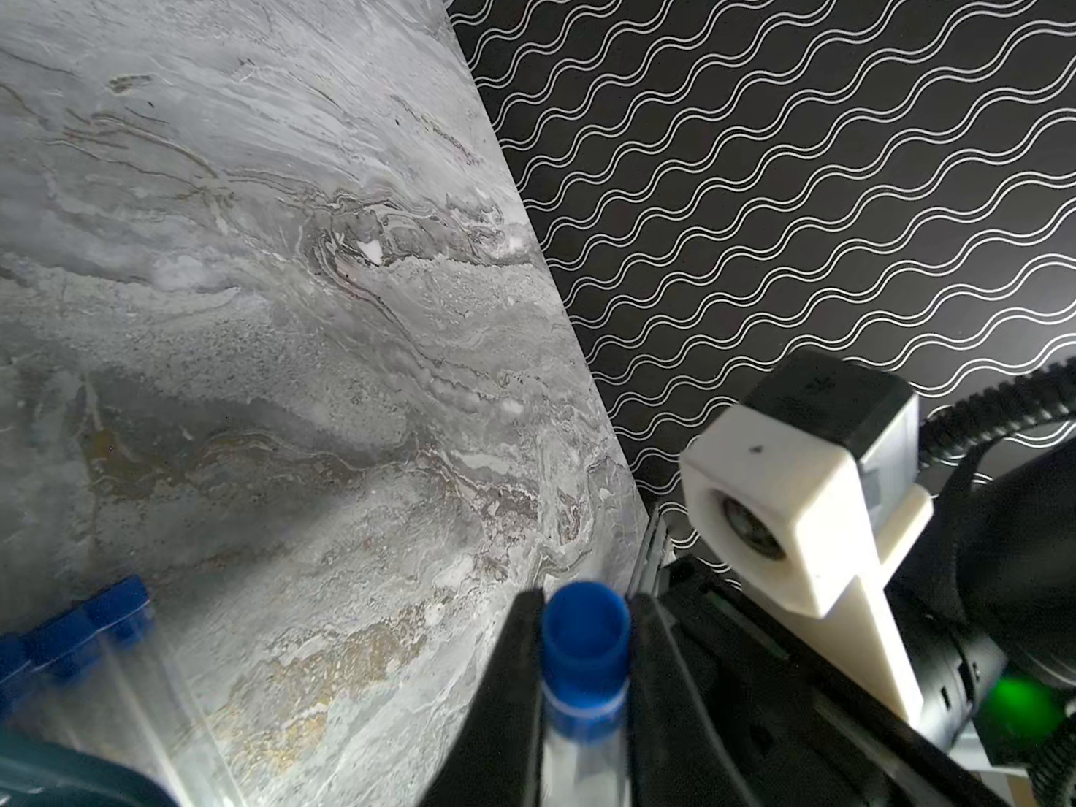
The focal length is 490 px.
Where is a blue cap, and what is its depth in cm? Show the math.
Location: (584, 614)
Opposite edges: (542, 661), (629, 661)
Apparent span = 629 − 542 = 87 px
Real span ≈ 1.3 cm
Distance from the camera = focal length × real span / apparent span = 490 × 1.3 / 87 = 7.3 cm
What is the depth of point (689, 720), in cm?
6.5
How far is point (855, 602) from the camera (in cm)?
11.2
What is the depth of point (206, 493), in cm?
21.5
